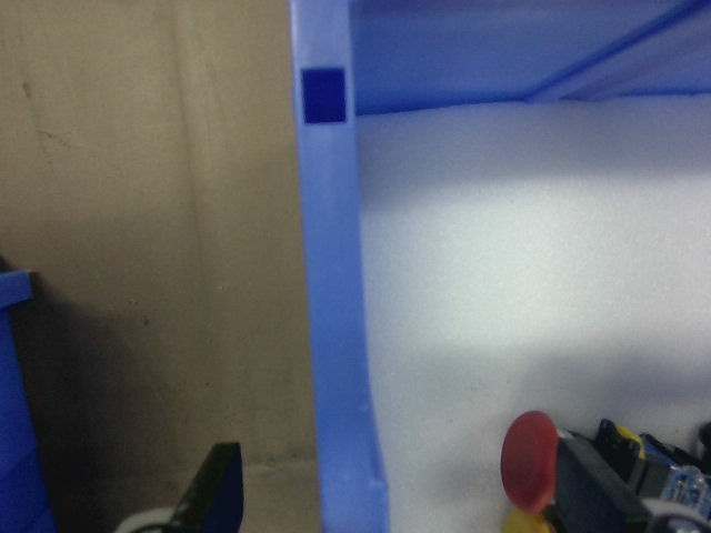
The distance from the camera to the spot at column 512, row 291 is 8.8 in.
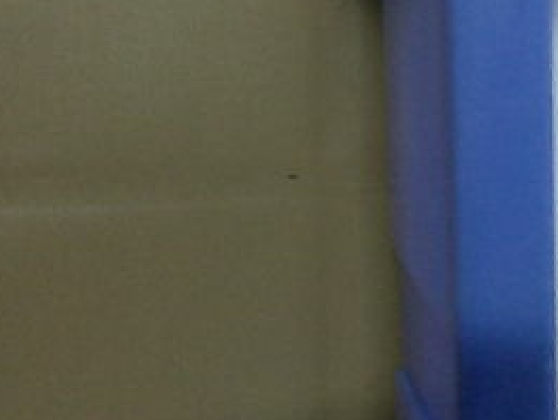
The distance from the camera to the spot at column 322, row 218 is 10.2 in.
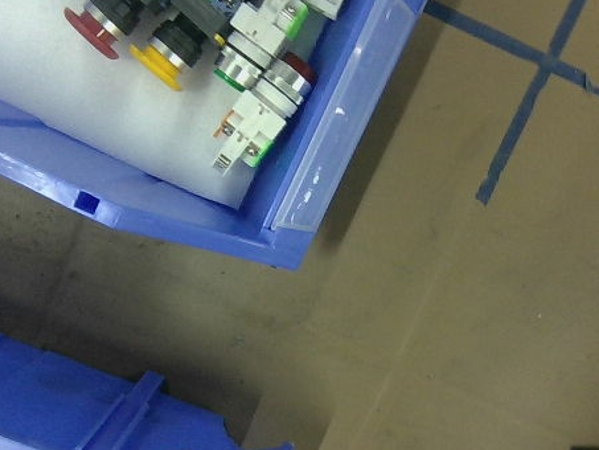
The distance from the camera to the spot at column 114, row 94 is 16.0 in.
